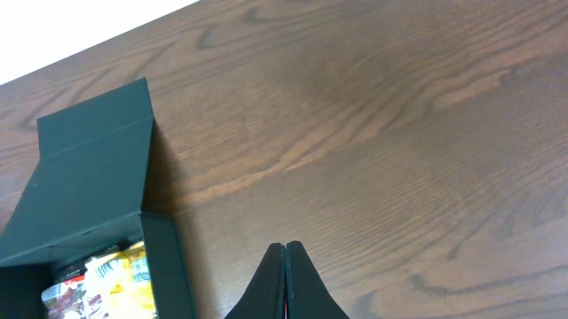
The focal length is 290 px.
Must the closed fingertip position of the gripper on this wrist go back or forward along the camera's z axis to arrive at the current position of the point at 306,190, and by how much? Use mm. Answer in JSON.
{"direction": "forward", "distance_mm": 297}

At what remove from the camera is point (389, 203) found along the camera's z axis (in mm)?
372

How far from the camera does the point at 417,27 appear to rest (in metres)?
0.433

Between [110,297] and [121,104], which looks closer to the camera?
[110,297]

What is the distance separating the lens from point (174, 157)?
0.433 m

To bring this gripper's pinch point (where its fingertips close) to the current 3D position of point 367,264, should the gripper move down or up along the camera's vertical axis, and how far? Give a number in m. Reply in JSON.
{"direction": "down", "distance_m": 0.098}

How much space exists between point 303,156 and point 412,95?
0.579 ft

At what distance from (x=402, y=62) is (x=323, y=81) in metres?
0.118

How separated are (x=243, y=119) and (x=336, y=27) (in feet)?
0.682

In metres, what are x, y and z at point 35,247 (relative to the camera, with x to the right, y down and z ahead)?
(-0.297, 0.108, 0.344)

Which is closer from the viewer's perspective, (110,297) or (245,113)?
(110,297)

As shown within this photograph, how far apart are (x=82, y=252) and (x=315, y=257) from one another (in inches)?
12.67

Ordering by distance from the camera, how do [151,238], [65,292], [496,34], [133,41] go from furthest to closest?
[133,41]
[496,34]
[65,292]
[151,238]

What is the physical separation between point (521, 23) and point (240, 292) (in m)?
0.545

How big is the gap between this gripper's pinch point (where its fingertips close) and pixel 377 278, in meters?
0.305

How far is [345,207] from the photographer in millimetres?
379

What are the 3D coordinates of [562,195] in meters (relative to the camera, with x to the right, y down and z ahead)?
(0.341, 0.045, 0.346)

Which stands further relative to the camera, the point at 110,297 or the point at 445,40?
the point at 445,40

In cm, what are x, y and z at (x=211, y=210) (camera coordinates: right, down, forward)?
(-9.8, 7.4, 40.4)

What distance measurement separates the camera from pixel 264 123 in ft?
1.399

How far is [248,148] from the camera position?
420mm

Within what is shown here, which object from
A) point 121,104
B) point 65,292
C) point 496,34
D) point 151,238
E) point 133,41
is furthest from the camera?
point 133,41

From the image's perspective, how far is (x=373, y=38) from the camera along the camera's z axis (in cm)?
43.8

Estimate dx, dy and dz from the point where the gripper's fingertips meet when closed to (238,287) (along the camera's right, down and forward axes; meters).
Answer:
(-0.055, 0.133, 0.277)

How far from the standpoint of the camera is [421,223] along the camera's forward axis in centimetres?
36.0

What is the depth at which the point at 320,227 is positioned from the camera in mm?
377

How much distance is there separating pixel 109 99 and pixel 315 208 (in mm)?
384
